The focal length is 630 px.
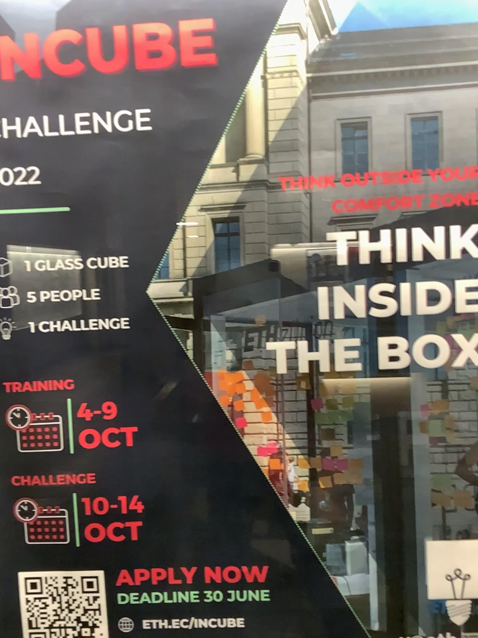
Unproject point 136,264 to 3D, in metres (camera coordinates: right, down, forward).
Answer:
(-0.16, -0.09, 0.99)

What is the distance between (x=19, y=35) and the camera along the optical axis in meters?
0.98

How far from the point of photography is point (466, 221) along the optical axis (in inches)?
37.6

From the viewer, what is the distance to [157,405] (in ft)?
3.32

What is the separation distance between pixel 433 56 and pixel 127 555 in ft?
2.98

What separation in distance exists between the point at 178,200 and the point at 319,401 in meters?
0.38

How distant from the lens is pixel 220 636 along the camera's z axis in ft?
3.39

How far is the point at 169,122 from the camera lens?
0.97 m

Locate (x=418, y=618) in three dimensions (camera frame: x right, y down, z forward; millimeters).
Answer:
(285, 474, 1005)

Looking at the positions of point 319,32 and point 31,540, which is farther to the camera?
point 31,540

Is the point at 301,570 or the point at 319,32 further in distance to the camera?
the point at 301,570

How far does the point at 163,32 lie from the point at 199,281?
1.24ft

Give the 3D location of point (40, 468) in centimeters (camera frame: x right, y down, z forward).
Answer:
(-32, 24, 103)

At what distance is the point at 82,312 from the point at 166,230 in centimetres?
19

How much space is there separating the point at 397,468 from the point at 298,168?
49 centimetres

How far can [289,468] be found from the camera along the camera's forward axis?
1.00 m

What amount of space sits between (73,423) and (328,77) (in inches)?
26.2

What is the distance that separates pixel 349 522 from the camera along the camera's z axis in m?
1.00

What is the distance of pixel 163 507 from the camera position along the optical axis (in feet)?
3.36

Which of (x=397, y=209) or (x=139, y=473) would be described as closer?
(x=397, y=209)

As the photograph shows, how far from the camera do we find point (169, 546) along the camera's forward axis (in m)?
1.03
